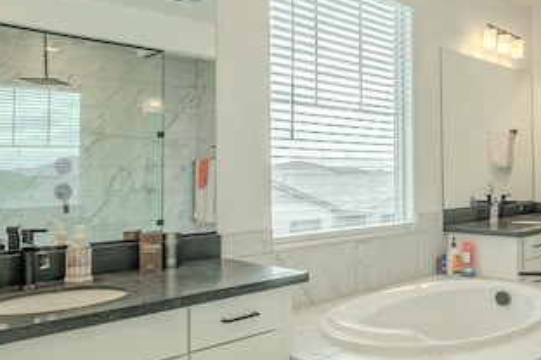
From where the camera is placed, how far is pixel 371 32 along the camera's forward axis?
10.4ft

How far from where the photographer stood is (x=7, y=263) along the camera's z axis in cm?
192

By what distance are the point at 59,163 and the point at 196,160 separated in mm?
516

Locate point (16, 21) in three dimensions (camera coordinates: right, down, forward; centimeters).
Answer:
(-80, -51, 194)

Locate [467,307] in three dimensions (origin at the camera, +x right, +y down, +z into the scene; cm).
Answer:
(107, 69, 297)

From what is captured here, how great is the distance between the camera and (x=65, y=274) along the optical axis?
203 cm

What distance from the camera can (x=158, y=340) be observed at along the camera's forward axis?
1.66 m

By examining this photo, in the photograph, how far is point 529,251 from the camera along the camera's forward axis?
3265mm

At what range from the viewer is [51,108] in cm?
203

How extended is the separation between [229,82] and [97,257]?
887 mm

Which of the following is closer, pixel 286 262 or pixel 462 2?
pixel 286 262

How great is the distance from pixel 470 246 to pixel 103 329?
251 centimetres

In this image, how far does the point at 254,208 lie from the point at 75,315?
115cm

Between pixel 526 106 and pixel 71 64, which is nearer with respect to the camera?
pixel 71 64

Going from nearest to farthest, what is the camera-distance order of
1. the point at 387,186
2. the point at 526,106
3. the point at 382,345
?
the point at 382,345, the point at 387,186, the point at 526,106

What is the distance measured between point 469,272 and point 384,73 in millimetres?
1324

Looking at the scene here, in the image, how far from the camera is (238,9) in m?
2.51

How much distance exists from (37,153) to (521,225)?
2.91m

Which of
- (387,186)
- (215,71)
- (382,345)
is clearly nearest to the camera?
(382,345)

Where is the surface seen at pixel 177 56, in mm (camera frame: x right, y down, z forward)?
(-356, -489, 2317)

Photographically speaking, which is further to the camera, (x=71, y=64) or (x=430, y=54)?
(x=430, y=54)

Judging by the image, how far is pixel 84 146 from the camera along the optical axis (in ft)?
6.89

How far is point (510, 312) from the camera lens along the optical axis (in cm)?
281
